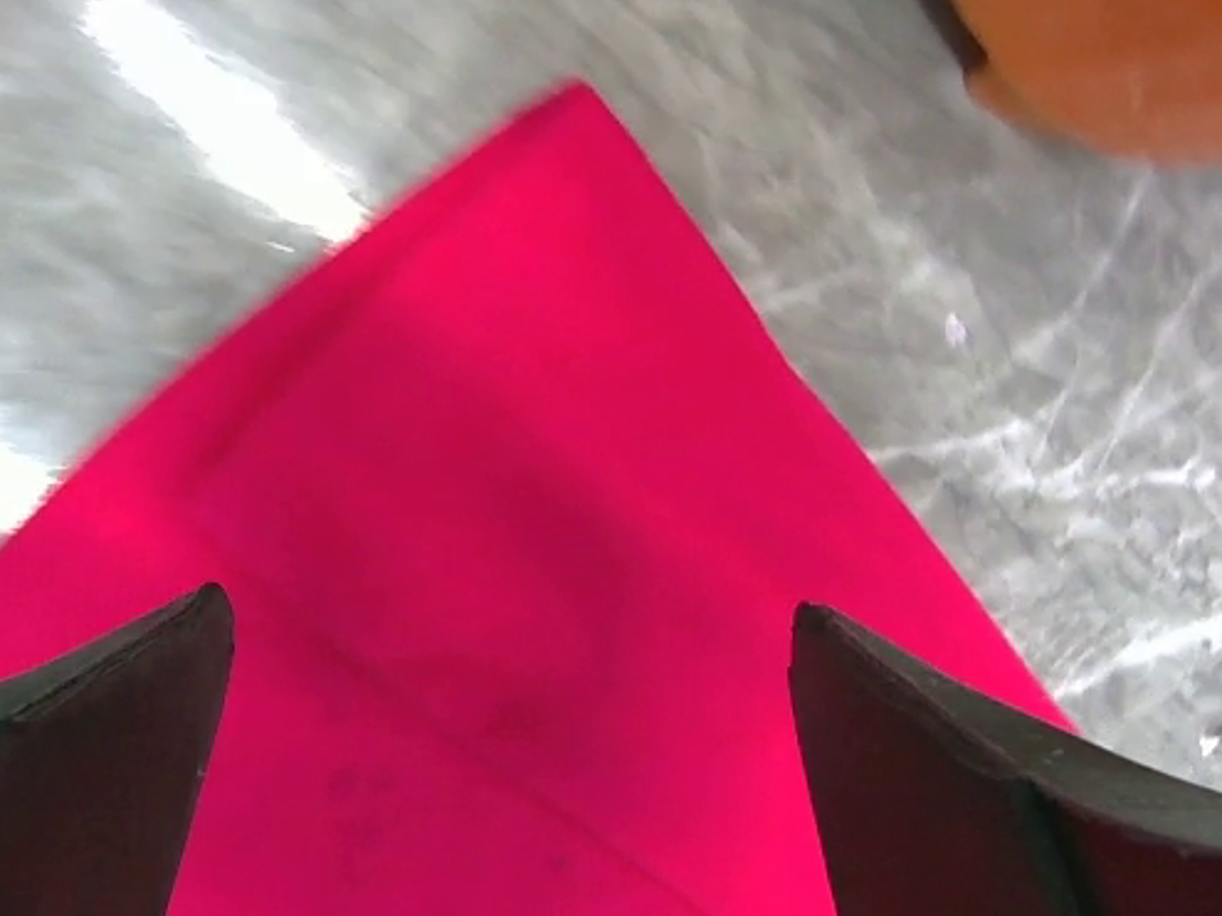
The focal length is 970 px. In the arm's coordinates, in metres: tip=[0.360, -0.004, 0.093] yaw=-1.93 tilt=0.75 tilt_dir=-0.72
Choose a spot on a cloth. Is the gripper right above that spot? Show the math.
Cloth: pixel (514, 492)
Spot straight below the gripper: (417, 522)
Gap right in the image ≈ 0.022 m
Gap up in the image ≈ 0.006 m
Image right, in the arm's axes = (cos(yaw), sin(yaw)) = (cos(-1.93), sin(-1.93)) = (-0.352, -0.936)
Image up, in the arm's axes = (-sin(yaw), cos(yaw)) = (0.936, -0.352)
Move = gap right * image right + gap up * image up = 0.022 * (-0.352, -0.936) + 0.006 * (0.936, -0.352) = (-0.002, -0.023) m
Goal = tip + move = (0.360, -0.004) + (-0.002, -0.023) = (0.358, -0.027) m
Length of the move = sqrt((-0.002)^2 + (-0.023)^2) = 0.023 m
Lined up (within 0.02 m)? 0.023 >= 0.02, so no
